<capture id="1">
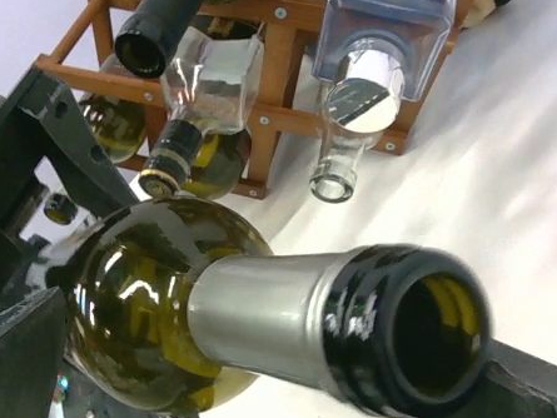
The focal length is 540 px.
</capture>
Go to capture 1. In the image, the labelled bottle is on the right.
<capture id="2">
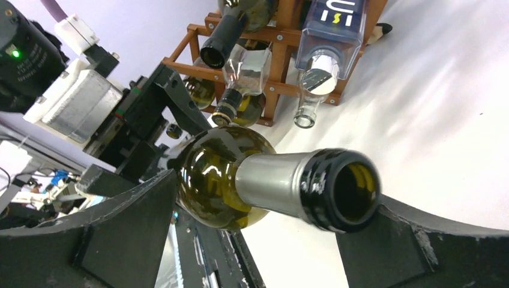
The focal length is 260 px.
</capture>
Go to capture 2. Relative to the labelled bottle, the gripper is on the left.
